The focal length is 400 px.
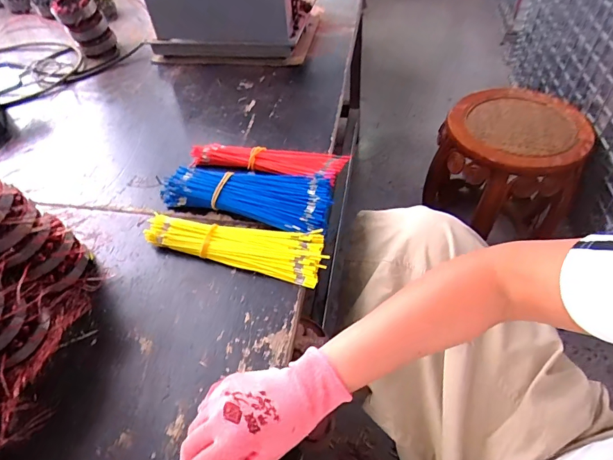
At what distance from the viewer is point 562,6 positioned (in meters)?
1.086

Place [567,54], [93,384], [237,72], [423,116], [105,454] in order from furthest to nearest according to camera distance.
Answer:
[423,116]
[567,54]
[237,72]
[93,384]
[105,454]

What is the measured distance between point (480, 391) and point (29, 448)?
18.70 inches

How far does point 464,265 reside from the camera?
0.380m

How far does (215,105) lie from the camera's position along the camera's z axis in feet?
2.516

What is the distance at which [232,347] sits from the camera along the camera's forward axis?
442mm

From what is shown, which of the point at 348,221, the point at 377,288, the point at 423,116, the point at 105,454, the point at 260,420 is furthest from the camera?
the point at 423,116

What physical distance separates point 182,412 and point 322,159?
0.400 metres

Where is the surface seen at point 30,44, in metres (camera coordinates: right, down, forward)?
(-0.706, -0.475, 1.018)

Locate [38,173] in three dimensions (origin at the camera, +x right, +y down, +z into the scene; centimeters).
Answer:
(-45.5, -9.7, 67.4)

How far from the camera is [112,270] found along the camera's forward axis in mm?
524

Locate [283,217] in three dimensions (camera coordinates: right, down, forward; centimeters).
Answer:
(-3.1, -1.7, 53.9)

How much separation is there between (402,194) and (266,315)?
1.026 meters

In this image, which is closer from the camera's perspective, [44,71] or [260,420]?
[260,420]

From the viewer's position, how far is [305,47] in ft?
2.829

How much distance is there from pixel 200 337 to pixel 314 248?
0.173 meters

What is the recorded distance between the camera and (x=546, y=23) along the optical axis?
3.868 feet

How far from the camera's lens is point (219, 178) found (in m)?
0.582

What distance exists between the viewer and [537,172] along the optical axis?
2.772 feet

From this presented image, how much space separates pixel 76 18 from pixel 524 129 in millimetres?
1008

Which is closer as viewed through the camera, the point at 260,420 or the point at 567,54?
the point at 260,420

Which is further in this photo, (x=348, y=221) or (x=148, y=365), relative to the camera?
(x=348, y=221)

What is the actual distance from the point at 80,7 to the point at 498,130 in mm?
955
